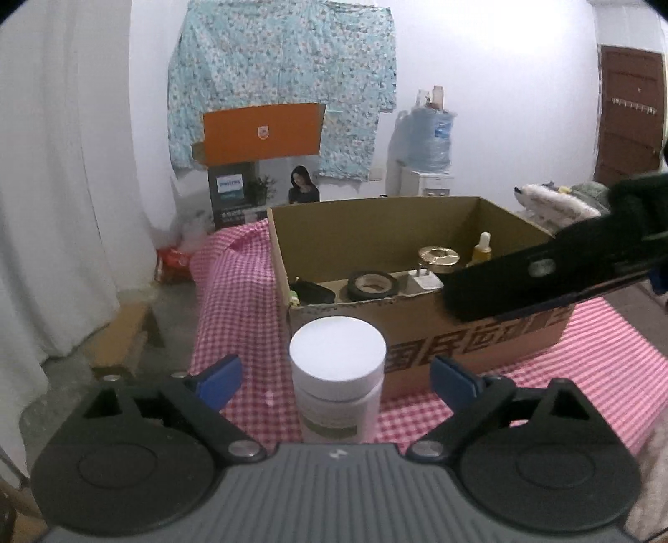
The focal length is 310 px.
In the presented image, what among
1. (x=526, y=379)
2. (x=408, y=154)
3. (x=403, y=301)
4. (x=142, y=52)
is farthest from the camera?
(x=408, y=154)

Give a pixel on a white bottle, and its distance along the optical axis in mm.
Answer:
(337,376), 135 mm

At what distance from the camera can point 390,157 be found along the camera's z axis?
1829mm

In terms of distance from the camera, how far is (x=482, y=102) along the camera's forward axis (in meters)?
1.67

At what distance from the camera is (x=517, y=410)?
77 mm

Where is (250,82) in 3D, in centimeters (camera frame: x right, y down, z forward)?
(-48.8, -111.9, 142.6)

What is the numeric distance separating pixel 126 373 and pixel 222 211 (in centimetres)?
70.1

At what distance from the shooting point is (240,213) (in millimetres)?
1158

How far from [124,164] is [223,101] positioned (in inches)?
28.43

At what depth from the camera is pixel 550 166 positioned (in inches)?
78.04

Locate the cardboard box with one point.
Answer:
(418, 309)

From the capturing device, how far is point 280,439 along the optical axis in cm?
21.9

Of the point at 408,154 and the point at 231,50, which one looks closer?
the point at 231,50

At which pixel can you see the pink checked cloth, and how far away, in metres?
[234,301], 0.383 metres

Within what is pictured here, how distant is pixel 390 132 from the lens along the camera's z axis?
1746 millimetres

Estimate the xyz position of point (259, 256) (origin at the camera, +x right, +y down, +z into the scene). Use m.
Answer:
(-0.130, -0.044, 0.508)

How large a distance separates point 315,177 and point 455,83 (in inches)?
50.36

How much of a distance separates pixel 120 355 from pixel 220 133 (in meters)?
0.80

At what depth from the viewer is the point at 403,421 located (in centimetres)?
22.9
